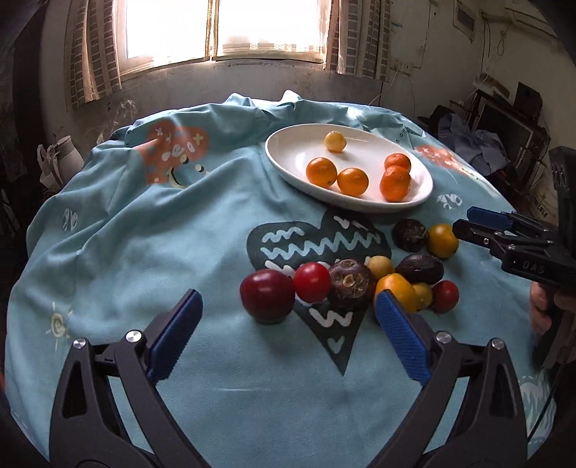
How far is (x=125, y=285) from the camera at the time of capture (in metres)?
0.157

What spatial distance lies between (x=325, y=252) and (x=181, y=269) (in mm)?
131

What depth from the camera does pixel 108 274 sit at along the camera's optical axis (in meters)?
0.161

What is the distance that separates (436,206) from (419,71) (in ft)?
4.141

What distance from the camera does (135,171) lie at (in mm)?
233

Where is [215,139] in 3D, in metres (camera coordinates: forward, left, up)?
(0.336, 0.122, 0.149)

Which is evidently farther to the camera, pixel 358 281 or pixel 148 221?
pixel 148 221

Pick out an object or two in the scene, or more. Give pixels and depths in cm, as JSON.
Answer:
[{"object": "dark red plum", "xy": [267, 295], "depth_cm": 14.2}]

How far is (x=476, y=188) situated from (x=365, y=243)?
13.06 inches

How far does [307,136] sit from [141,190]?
0.284 m

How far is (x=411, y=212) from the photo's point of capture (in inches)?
9.96

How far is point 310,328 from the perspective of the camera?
156 mm

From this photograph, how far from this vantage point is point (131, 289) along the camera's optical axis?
6.10 inches

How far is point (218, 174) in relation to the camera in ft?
0.882

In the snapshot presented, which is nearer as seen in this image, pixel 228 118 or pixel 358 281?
pixel 358 281

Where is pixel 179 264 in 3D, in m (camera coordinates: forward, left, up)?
(0.180, 0.097, -0.032)

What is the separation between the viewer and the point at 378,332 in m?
0.154
